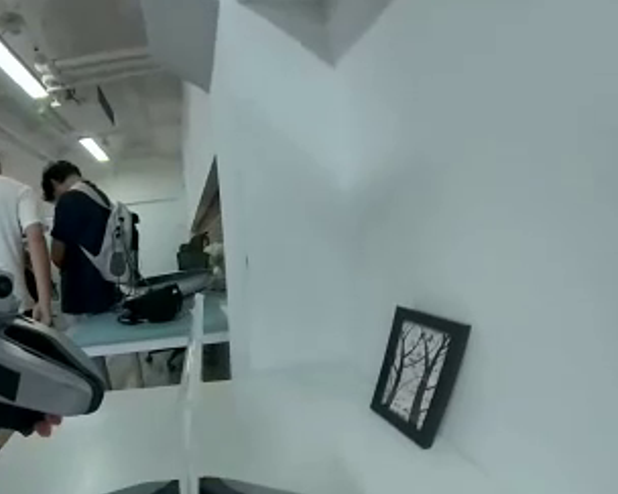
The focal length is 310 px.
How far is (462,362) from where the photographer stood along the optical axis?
346 mm

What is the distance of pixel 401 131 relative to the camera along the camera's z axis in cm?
45.0

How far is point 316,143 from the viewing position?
58.0 cm

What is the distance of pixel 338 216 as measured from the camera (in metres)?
0.591

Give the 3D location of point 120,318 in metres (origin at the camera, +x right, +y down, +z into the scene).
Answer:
(-0.690, 0.245, 0.979)

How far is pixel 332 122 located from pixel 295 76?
0.107m

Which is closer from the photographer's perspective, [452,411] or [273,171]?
[452,411]

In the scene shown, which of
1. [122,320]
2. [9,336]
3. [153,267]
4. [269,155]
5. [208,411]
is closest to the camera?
[9,336]

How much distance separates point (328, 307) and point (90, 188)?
50.92 inches

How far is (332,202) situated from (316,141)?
0.112m

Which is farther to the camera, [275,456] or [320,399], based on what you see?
[320,399]

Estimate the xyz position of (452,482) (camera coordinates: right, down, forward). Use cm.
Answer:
(17.5, 23.5, 28.0)

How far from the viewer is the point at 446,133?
376 millimetres

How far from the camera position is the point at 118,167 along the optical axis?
4.359 meters

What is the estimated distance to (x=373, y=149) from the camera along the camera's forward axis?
1.695 feet

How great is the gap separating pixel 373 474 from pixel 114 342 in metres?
0.891

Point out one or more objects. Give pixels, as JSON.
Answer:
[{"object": "card", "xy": [190, 425]}]

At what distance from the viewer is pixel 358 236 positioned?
56.7 centimetres
